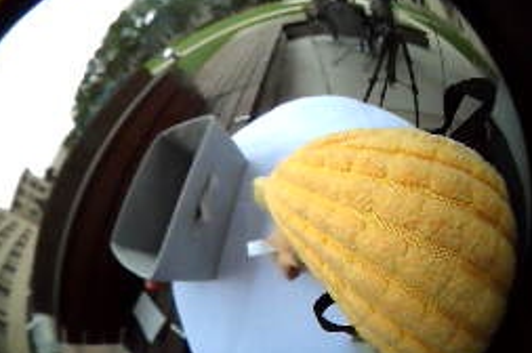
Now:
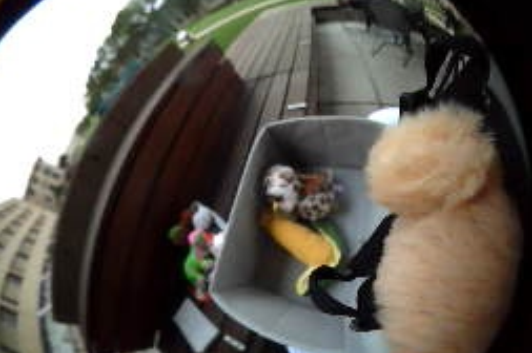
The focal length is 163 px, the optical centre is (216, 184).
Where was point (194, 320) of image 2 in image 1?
[148, 311]
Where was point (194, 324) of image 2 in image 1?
[148, 315]
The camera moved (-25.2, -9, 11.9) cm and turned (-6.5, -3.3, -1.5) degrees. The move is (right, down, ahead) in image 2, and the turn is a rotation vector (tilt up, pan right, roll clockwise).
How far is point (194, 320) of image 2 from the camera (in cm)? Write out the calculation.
In image 1: (148, 311)
Lens distortion: too large to triangulate
Estimated depth ≈ 75.8 cm
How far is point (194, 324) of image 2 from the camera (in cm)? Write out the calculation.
In image 1: (148, 315)
Lens distortion: too large to triangulate
Estimated depth ≈ 74.5 cm
